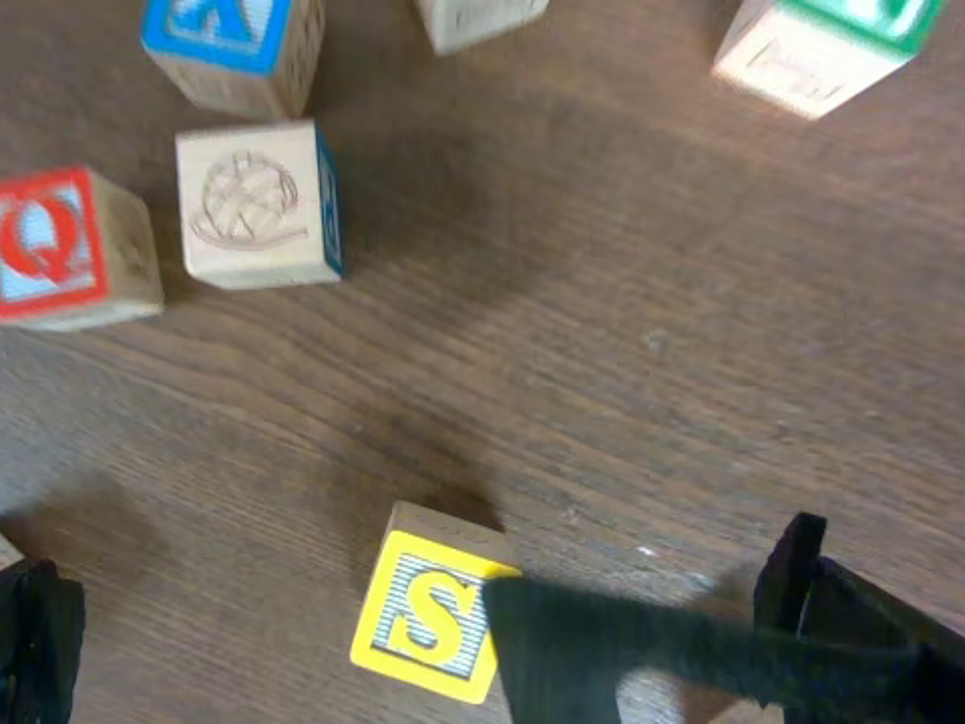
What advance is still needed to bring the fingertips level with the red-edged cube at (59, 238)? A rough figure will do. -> 7 cm
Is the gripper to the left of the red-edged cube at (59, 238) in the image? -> No
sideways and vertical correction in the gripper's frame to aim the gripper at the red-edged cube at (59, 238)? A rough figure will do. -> 7 cm to the left, 4 cm up
